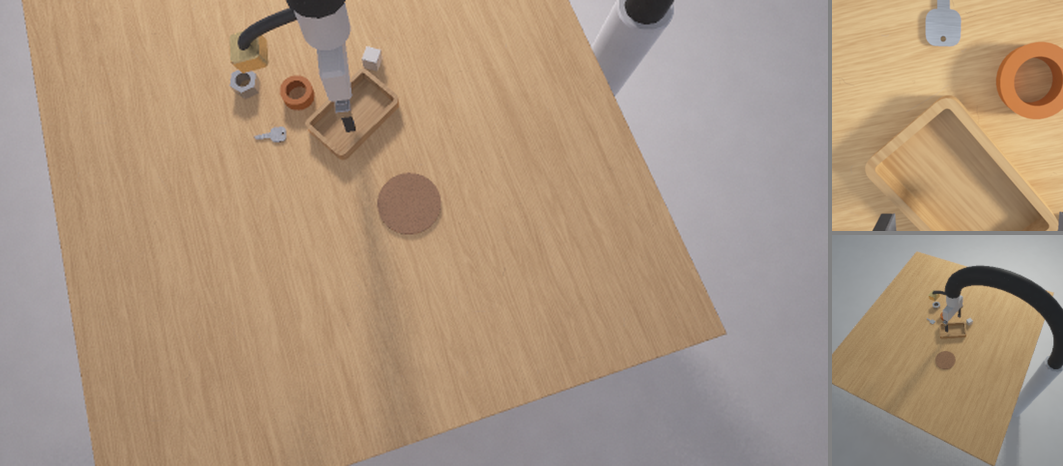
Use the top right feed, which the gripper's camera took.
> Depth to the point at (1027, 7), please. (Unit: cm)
Along the camera's viewing axis, the point at (1027, 7) is 17.3 cm out.
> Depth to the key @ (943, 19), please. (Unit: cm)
Along the camera's viewing axis, the key @ (943, 19) is 17.3 cm out.
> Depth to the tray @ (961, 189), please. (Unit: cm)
Along the camera's viewing axis, the tray @ (961, 189) is 19.6 cm out.
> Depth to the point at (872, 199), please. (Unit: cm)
Along the camera's viewing axis, the point at (872, 199) is 20.4 cm out.
